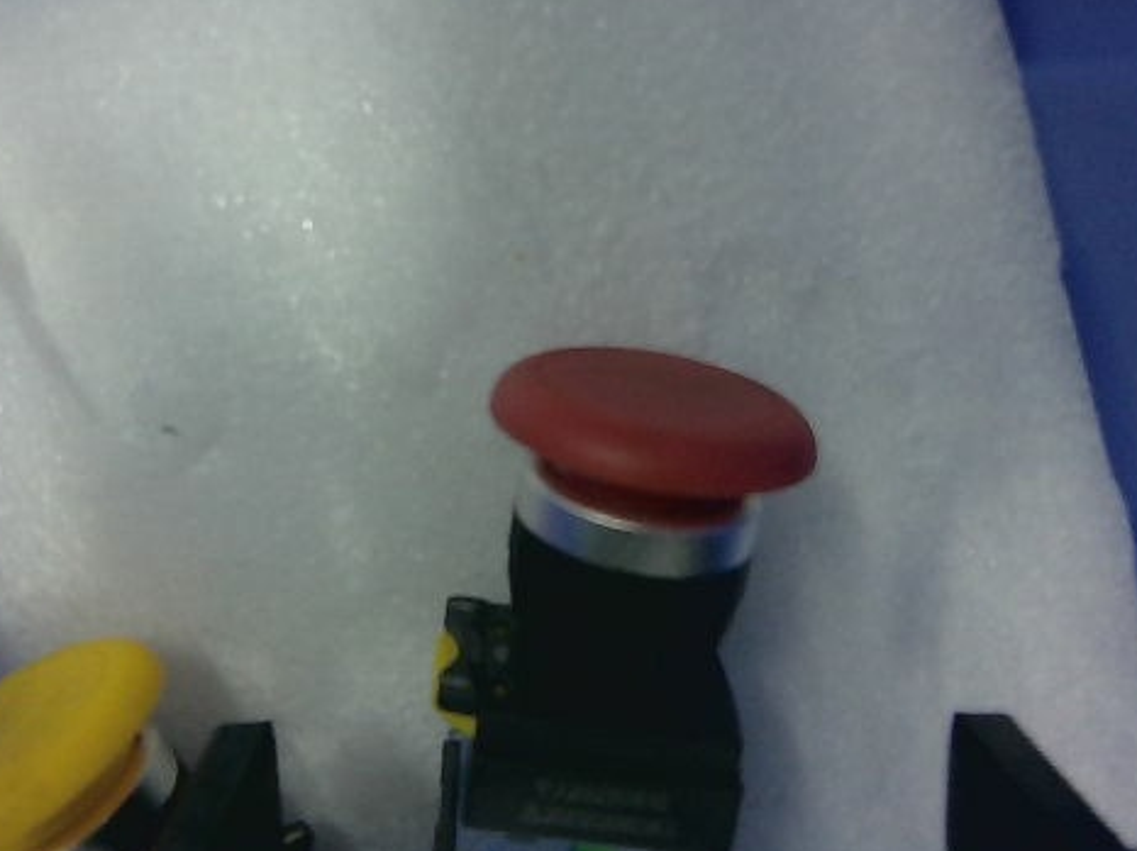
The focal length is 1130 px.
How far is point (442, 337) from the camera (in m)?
0.152
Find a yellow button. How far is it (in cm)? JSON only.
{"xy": [25, 759], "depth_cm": 13.2}
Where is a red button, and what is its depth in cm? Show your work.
Location: (616, 418)
Opposite edges: (494, 399), (812, 449)
Apparent span = sqrt((812 - 494)^2 + (449 - 399)^2) = 322 px
Physical span: about 3.7 cm
Distance = focal length * physical span / apparent span = 1130 * 3.7 / 322 = 13.0 cm
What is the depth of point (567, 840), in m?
0.137
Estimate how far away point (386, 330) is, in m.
0.152
